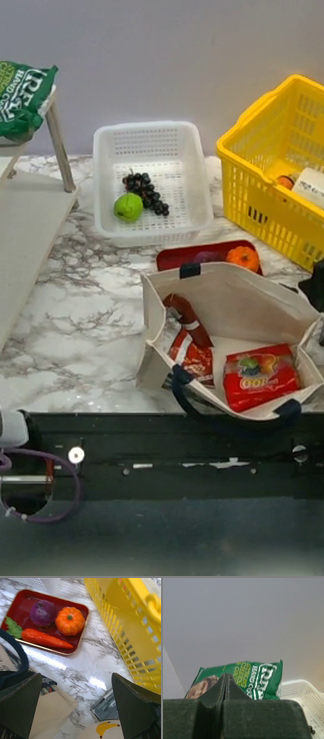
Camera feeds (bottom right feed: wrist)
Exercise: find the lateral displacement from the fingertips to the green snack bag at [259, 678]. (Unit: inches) 2.6 inches right
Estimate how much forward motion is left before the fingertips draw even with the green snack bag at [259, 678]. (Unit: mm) 81 millimeters
